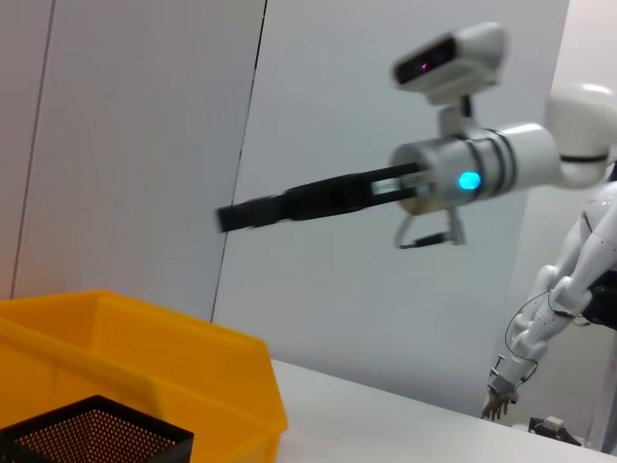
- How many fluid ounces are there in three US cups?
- Three US cups is 24 US fluid ounces.
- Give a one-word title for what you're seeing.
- Robotics
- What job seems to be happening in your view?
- A robot arm seems to be working near a bin, perhaps to pick or place items, though it isn't holding anything clear.
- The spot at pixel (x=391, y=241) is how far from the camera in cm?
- 81.5 centimetres
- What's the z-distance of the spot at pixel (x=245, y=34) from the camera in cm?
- 79.4 centimetres
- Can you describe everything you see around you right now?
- A white robot arm with a black tool, a glowing blue light and a camera-like device on top reaches in from the right, above a white surface. At the lower left is an open yellow-orange bin with a black mesh-like object in front of it. Pale wall panels fill the background, and part of another white robotic arm or hand shows at the far right.
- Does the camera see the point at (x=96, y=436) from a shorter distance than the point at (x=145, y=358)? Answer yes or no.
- Yes
